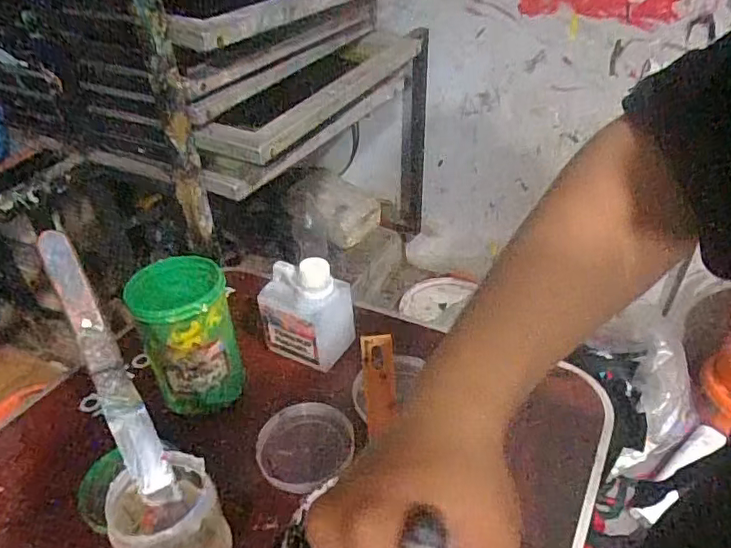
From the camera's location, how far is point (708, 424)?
1.304 m

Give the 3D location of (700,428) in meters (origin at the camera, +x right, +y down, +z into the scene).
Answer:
(0.787, 0.363, 1.304)

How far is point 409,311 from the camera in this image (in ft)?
5.838

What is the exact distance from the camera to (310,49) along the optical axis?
3.180 feet

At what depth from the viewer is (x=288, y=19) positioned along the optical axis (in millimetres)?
831

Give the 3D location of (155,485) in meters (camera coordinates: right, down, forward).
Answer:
(-0.175, 0.177, 0.478)

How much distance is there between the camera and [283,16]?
818 mm

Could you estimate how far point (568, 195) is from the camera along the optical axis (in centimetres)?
28.9

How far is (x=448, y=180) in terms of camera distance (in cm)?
168.3

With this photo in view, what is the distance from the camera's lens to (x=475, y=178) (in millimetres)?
1627

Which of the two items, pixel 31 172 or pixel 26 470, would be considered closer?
pixel 26 470

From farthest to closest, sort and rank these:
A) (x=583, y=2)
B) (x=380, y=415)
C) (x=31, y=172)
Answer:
(x=583, y=2), (x=31, y=172), (x=380, y=415)

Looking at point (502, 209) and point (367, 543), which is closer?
point (367, 543)

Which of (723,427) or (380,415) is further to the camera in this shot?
(723,427)

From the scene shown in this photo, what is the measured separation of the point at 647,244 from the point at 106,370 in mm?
406

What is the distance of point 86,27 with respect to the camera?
0.774m

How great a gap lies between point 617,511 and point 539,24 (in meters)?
1.136

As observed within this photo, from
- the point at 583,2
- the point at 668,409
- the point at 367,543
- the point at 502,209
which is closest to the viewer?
the point at 367,543

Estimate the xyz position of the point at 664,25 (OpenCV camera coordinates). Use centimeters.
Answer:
(64.7, -53.7, 120.4)

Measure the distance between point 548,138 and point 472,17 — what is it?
14.35 inches

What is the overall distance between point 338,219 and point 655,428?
1.012m

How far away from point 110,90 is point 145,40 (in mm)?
176

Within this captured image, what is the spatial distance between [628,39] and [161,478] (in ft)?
4.159
